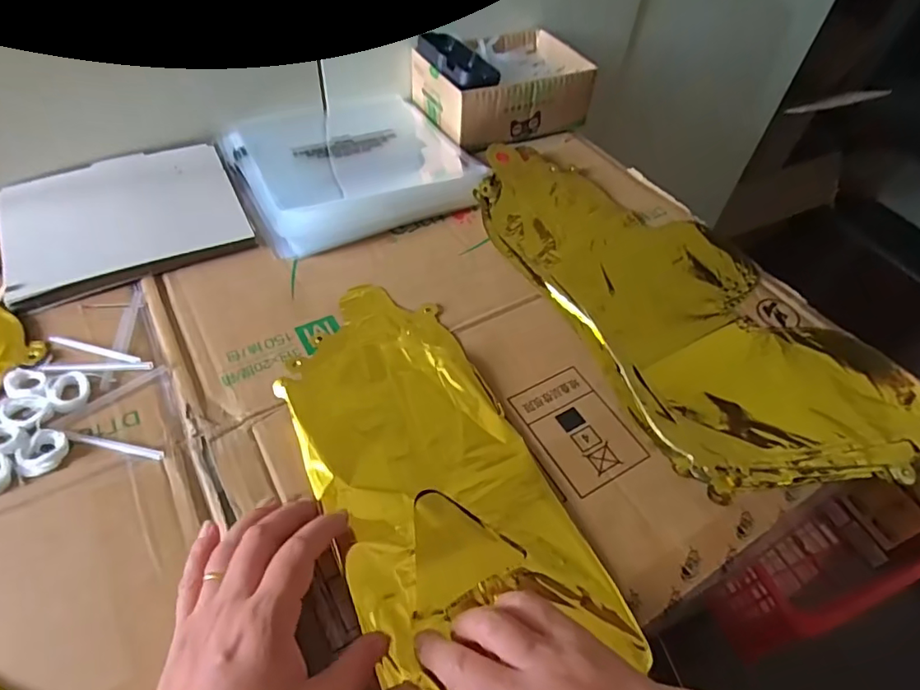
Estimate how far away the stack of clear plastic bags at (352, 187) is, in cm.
56.7
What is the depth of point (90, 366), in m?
0.40
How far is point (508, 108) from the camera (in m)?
0.62
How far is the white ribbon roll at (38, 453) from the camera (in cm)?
35.0
